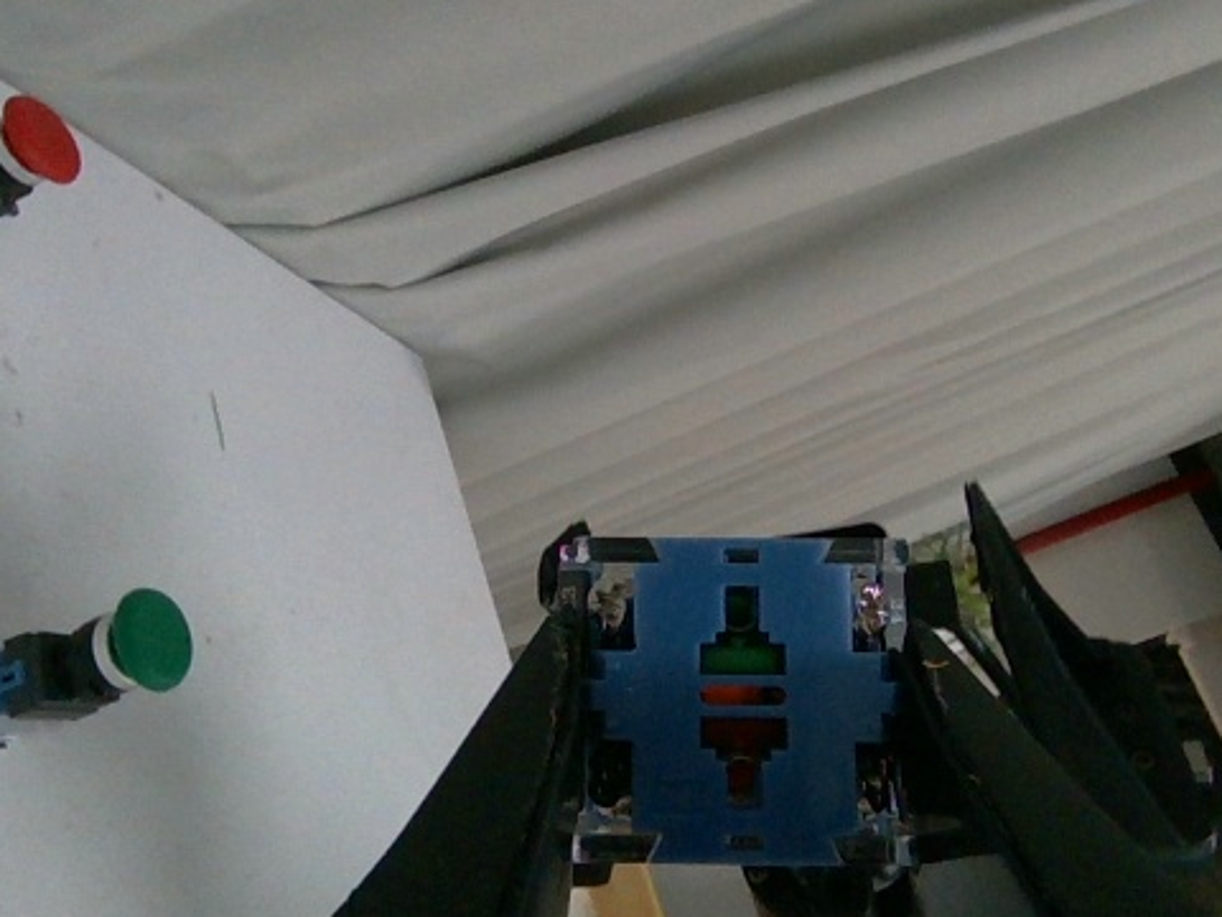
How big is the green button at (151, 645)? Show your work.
Real span ≈ 3.5 cm
Edge pixels: (151, 589), (151, 689)
Span in the image = 689 - 589 = 100 px
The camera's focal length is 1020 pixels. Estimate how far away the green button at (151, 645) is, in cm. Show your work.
Distance from the camera = focal length * real span / span in the image = 1020 * 3.5 / 100 = 35.7 cm
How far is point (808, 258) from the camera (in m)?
0.924
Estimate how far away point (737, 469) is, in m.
1.264
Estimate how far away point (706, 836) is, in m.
0.089
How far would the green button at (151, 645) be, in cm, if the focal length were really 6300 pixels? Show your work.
Distance from the camera = focal length * real span / span in the image = 6300 * 3.5 / 100 = 220.5 cm
